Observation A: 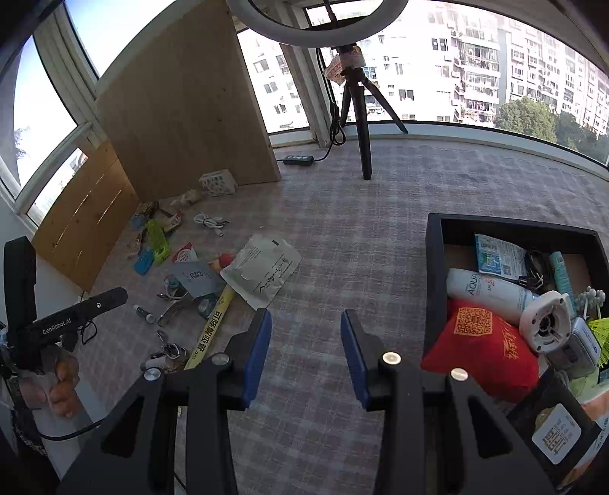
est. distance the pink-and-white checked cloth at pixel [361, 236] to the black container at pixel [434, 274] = 125 mm.
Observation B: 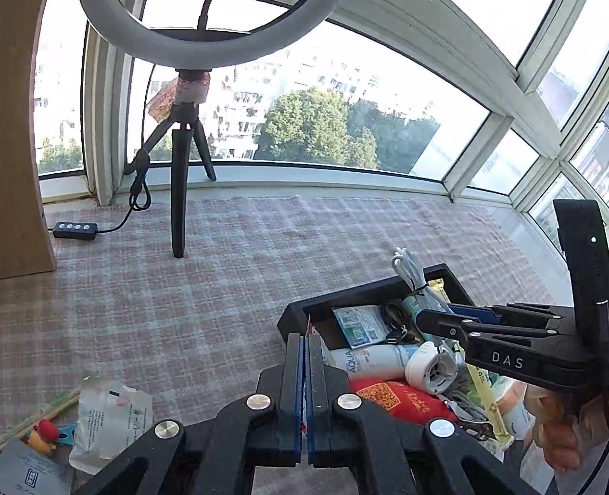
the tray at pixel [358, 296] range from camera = 363 mm.
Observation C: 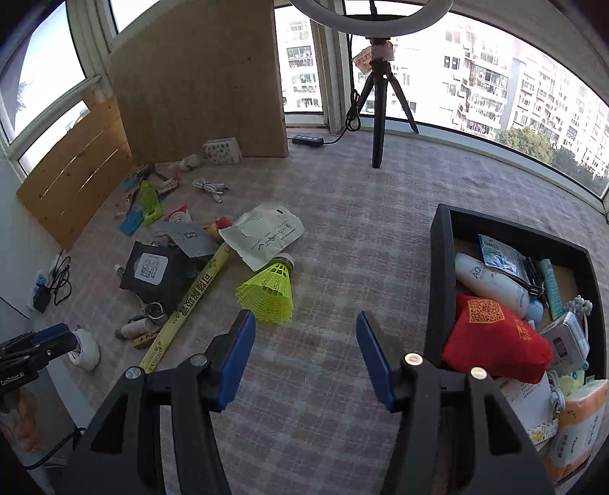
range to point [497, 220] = 219 mm.
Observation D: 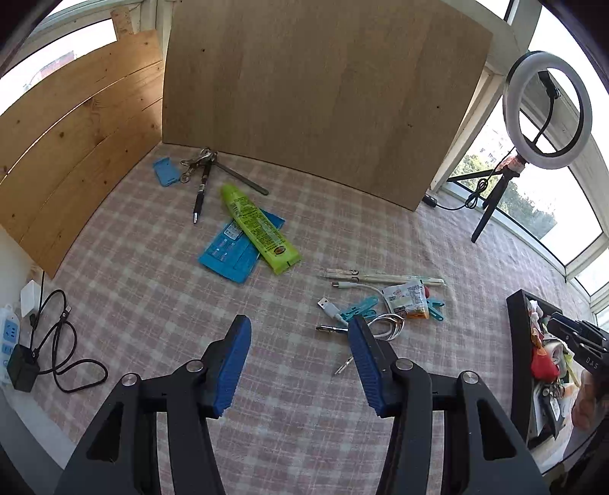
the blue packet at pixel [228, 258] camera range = 285 mm.
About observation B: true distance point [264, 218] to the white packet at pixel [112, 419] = 350 mm.
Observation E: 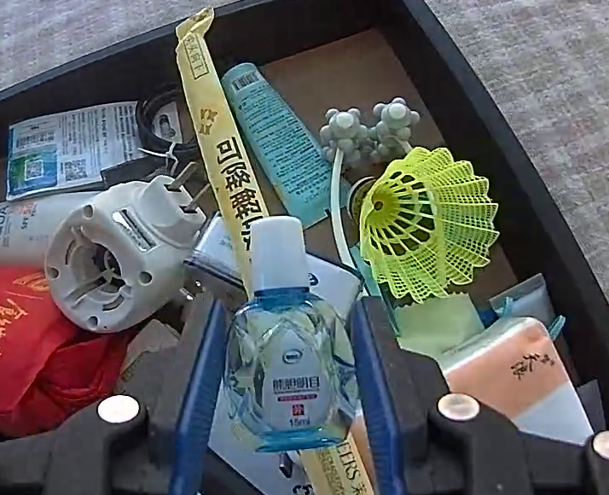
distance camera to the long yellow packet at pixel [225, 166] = 199 mm.
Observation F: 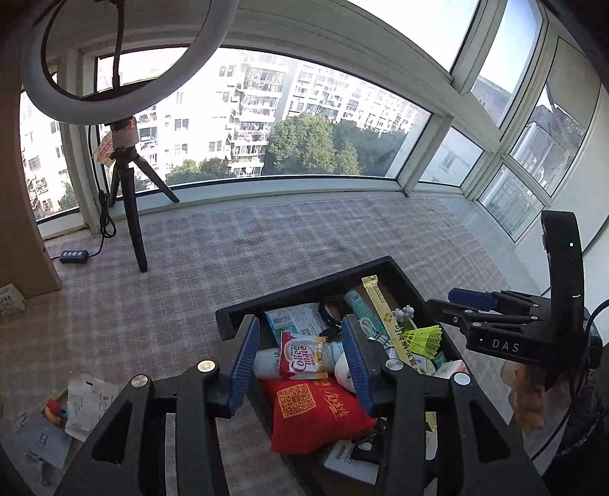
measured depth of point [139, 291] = 283 mm.
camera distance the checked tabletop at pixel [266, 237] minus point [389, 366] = 352 mm.
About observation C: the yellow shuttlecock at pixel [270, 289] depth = 214 mm.
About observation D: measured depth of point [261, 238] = 301 mm.
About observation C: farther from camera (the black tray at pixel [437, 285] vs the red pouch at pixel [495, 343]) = The black tray.
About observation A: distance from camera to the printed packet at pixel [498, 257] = 204 mm.
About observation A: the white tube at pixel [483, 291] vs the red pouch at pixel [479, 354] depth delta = 58 mm.
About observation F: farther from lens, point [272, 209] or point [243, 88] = Point [272, 209].
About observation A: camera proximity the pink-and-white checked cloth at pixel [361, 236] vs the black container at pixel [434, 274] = The black container.
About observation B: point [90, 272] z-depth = 286 mm.
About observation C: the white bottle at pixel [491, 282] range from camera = 196 mm.
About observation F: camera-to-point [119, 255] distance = 304 mm.
